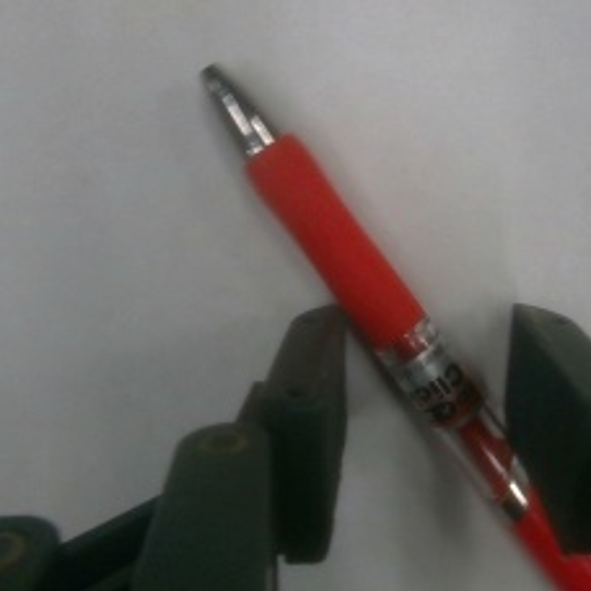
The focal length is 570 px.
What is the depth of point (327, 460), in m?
0.069
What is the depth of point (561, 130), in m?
0.105
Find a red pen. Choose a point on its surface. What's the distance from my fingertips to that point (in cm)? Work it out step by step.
Where the fingertips would meet: at (422, 344), depth ≈ 11.2 cm
Red pen: at (384, 309), depth ≈ 9.8 cm
Forward = object depth - fingertip depth = 9.8 - 11.2 = -1.4 cm
Right of the fingertips ≈ -0.8 cm
Down from the fingertips ≈ -0.7 cm
Straight-line distance = √(forward² + right² + down²) = √((-1.4)² + (-0.8)² + (-0.7)²) = 1.8 cm
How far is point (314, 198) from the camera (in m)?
0.096
